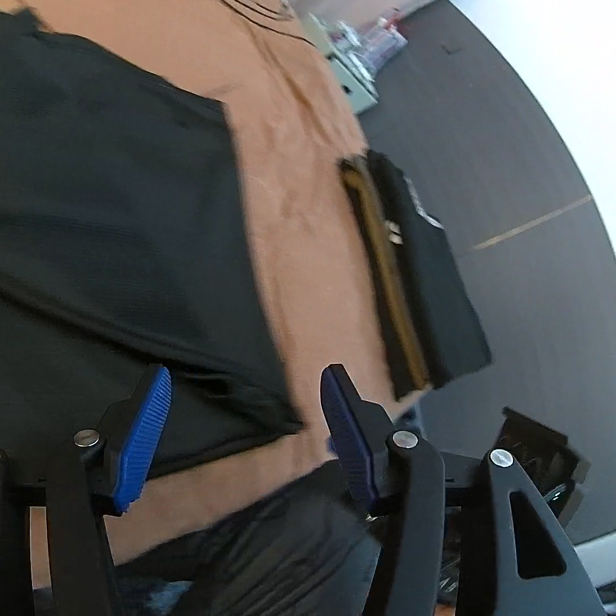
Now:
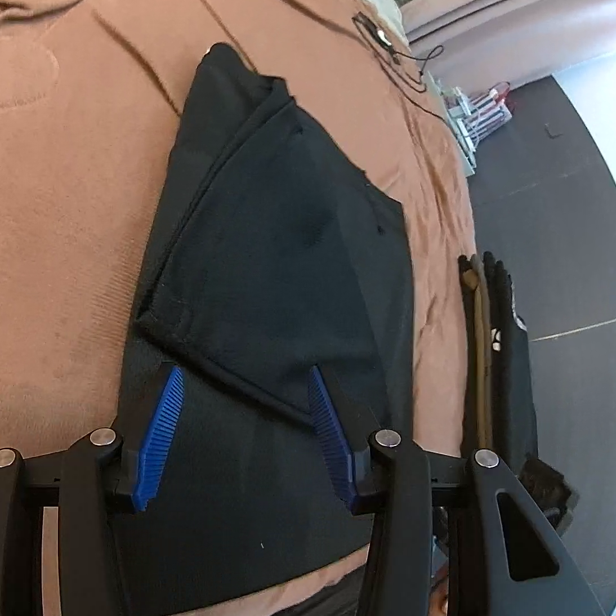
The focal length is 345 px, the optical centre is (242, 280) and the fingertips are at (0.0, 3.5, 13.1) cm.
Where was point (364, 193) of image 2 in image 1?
[154, 92]
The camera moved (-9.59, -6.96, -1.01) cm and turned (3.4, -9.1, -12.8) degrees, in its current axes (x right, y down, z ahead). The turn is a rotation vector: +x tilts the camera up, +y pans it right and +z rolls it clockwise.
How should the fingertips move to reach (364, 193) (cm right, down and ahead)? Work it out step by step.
Match in image 1: (154, 92)
Lens distortion: too large to triangulate
Depth ≈ 26.8 cm
Right of the camera ≈ 10.1 cm
Down from the camera ≈ -7.2 cm
Offset = (right, down, depth) - fingertips = (10.1, -7.2, 26.8) - (0.0, 3.5, 13.1) = (10.1, -10.7, 13.7) cm
Would the fingertips close on that exact spot? no
